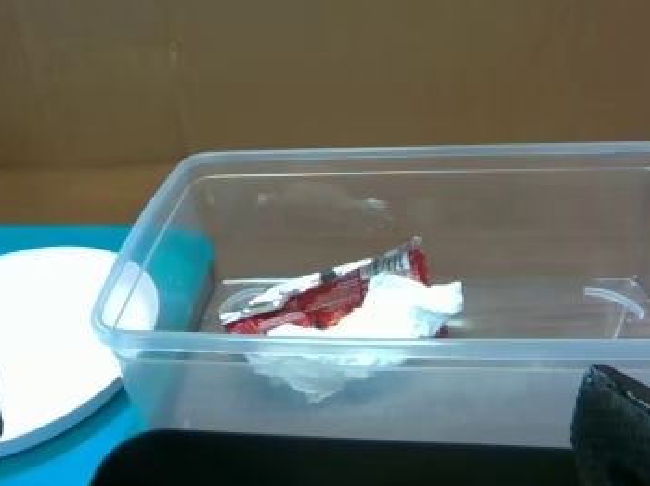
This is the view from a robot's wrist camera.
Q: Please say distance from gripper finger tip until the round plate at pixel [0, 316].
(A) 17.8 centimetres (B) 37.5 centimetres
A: (B)
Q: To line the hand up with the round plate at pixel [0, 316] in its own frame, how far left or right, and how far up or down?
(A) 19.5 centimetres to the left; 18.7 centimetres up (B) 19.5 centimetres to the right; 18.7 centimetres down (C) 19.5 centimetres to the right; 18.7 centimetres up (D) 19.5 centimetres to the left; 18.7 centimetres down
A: (D)
